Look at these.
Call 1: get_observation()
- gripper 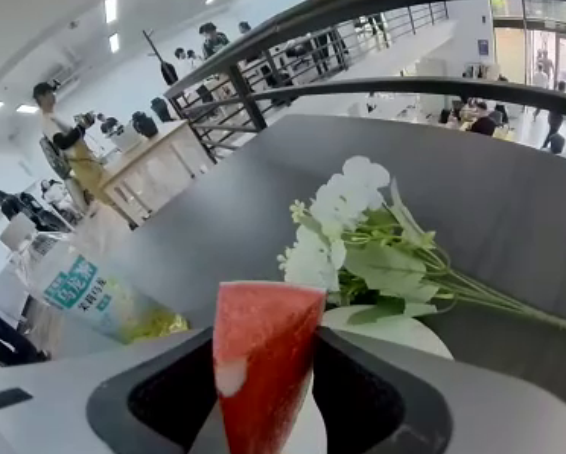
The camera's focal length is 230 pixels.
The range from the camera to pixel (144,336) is twenty centimetres.
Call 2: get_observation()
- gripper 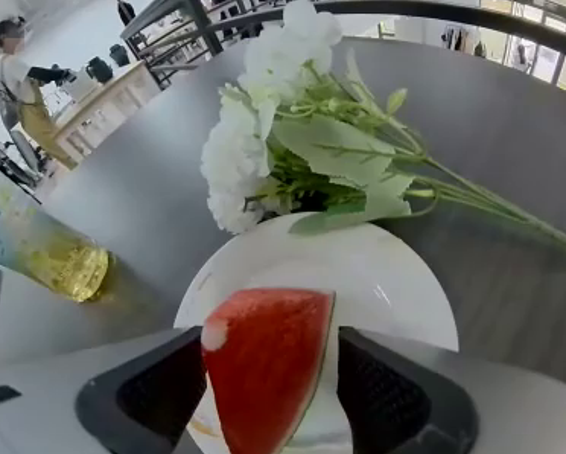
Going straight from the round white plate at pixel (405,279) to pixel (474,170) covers ten centimetres.
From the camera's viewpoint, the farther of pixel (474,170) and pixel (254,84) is pixel (474,170).
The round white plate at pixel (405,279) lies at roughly eleven centimetres from the camera.
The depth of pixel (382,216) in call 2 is twelve centimetres.
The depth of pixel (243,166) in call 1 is forty-nine centimetres.
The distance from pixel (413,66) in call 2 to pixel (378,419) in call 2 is thirty-two centimetres.
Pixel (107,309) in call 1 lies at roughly seventeen centimetres from the camera.
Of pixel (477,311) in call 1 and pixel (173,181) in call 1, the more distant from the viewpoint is pixel (173,181) in call 1.
